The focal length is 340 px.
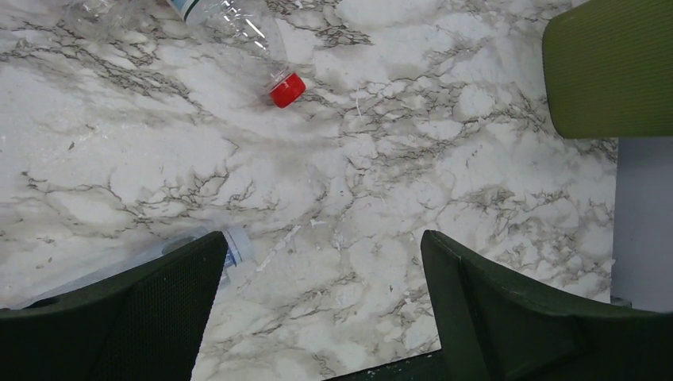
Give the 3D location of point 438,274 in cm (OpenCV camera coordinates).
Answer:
(3.7, 3.0, 12.8)

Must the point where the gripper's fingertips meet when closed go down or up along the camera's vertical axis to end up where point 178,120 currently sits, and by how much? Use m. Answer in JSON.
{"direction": "up", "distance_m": 0.084}

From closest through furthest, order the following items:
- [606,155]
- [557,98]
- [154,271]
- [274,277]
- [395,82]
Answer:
[154,271] → [274,277] → [395,82] → [557,98] → [606,155]

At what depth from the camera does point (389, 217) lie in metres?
0.409

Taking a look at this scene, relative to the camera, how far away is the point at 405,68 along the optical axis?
41.0 centimetres

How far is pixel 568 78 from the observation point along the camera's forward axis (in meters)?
0.501

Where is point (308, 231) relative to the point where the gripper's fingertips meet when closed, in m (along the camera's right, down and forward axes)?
(-0.026, 0.020, 0.213)

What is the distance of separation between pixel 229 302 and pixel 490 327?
29.0cm

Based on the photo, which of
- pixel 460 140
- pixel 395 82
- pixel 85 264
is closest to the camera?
pixel 85 264

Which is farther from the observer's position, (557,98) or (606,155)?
(606,155)

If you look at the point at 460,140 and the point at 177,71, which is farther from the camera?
the point at 460,140

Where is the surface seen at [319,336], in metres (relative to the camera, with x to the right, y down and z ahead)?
(-0.022, 0.154, 0.374)

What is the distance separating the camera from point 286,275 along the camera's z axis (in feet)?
1.159

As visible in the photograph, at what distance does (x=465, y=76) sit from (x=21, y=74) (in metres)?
0.456

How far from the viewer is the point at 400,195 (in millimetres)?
415

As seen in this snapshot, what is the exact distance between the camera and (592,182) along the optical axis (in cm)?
60.9

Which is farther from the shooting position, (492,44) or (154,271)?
(492,44)

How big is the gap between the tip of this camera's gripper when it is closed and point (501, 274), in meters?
0.075

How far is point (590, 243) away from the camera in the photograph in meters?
0.616

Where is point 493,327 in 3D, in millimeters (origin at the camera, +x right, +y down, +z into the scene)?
(38, 32, 84)

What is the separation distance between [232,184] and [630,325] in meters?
0.314

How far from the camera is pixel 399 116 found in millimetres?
409

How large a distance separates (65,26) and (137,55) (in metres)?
0.050

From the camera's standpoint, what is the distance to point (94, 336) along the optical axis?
0.226 ft

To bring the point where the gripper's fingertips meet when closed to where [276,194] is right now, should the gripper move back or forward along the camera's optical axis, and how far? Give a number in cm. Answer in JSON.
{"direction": "forward", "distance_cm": 19.5}

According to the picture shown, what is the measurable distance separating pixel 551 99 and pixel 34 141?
63.6 cm

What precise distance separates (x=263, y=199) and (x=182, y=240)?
0.271ft
